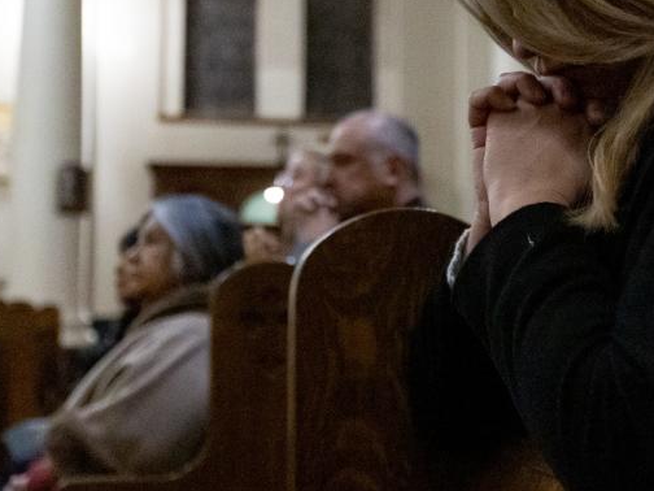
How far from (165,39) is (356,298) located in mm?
8856

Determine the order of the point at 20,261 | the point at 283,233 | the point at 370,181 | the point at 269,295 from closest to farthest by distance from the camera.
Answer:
the point at 269,295
the point at 370,181
the point at 283,233
the point at 20,261

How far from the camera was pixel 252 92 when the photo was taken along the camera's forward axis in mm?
10193

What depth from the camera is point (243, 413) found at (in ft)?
8.88

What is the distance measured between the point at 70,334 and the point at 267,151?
2476mm

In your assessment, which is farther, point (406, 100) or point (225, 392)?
point (406, 100)

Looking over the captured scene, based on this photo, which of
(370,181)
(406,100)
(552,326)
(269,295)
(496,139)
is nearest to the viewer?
(552,326)

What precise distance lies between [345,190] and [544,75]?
2135 mm

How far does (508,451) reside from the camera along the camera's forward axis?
1.31 meters

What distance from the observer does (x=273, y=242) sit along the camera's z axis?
448 cm

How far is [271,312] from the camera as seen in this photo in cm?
269

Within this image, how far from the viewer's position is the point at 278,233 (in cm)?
455

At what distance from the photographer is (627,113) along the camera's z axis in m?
0.99

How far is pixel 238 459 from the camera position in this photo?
273 cm

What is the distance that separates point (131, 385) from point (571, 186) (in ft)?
6.53

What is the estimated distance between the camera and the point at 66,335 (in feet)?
27.5

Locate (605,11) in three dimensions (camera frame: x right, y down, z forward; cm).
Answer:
(25, -21, 98)

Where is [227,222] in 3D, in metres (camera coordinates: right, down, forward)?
(-0.31, -0.07, 3.63)

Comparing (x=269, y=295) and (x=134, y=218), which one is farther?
(x=134, y=218)

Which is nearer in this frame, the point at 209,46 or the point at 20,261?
the point at 20,261

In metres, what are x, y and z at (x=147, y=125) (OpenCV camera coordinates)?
(-1.54, -1.04, 9.97)

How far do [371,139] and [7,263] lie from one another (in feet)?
23.7

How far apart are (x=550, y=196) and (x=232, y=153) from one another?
9040mm
